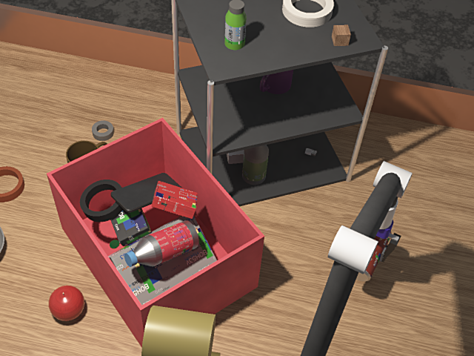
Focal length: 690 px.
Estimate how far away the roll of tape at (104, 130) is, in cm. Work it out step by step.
Actual size ≈ 5.8 cm
Edges: (92, 130), (113, 130)
Size in pixels = 113 − 92 = 21 px
Depth = focal length × actual size / size in pixels = 690 × 5.8 / 21 = 190.6 cm
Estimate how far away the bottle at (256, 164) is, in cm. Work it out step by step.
Actual size ≈ 5.9 cm
Edges: (243, 163), (266, 165)
Size in pixels = √((266 − 243)² + (165 − 163)²) = 23 px
Depth = focal length × actual size / size in pixels = 690 × 5.9 / 23 = 177.0 cm
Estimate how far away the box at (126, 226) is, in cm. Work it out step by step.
Actual size ≈ 7.4 cm
Edges: (115, 232), (145, 217)
Size in pixels = √((145 − 115)² + (232 − 217)²) = 34 px
Depth = focal length × actual size / size in pixels = 690 × 7.4 / 34 = 150.2 cm
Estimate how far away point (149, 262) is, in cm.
143.9
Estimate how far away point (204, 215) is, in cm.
168.4
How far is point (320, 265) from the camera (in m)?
1.661
